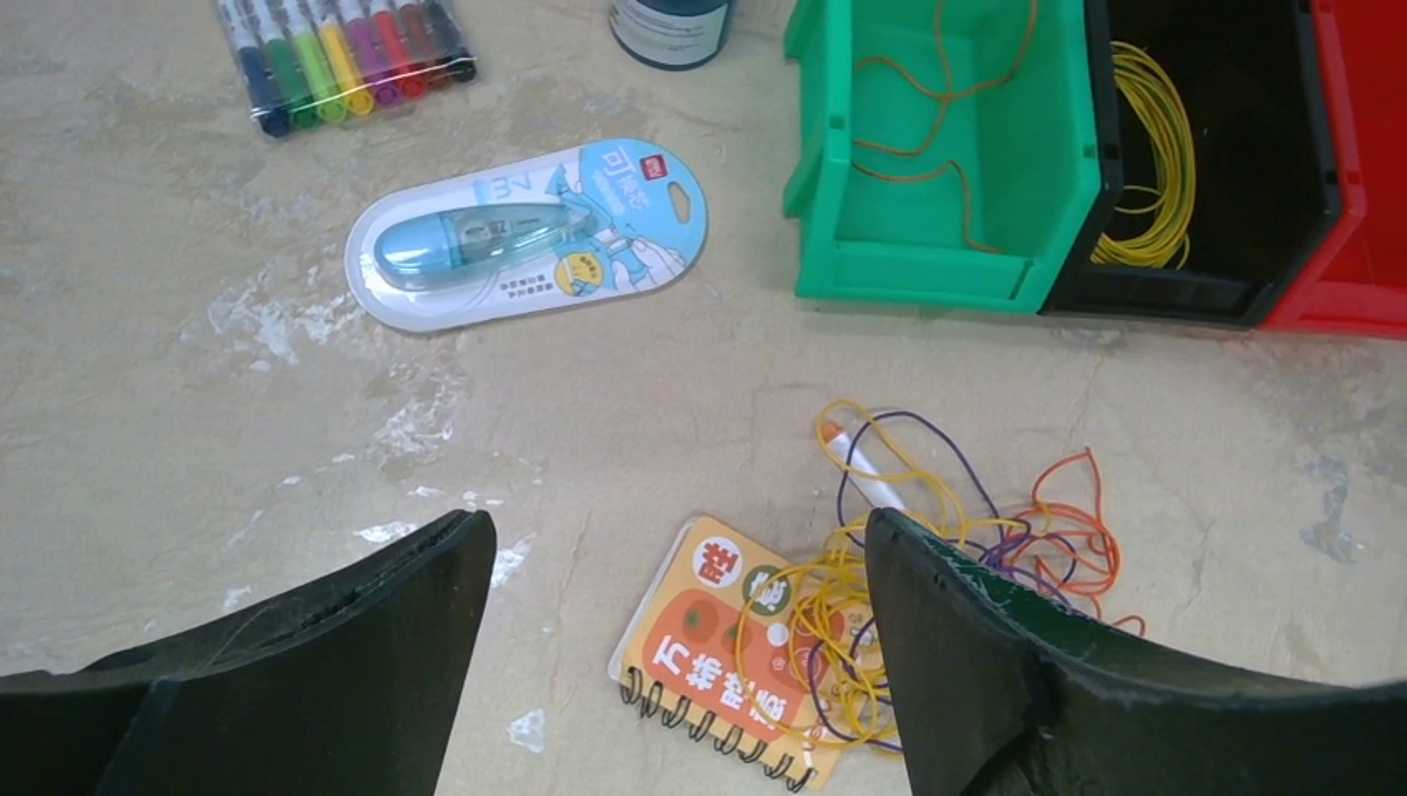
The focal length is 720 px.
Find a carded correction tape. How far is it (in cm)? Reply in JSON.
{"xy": [521, 231], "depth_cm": 32.1}
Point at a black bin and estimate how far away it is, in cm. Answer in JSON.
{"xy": [1160, 299], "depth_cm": 34.5}
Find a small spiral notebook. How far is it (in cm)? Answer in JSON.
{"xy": [720, 654], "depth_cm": 30.6}
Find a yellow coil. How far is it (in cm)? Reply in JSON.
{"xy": [1160, 158], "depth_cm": 39.5}
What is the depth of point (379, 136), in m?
0.34
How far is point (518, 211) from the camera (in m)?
0.32
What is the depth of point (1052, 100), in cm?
32.0
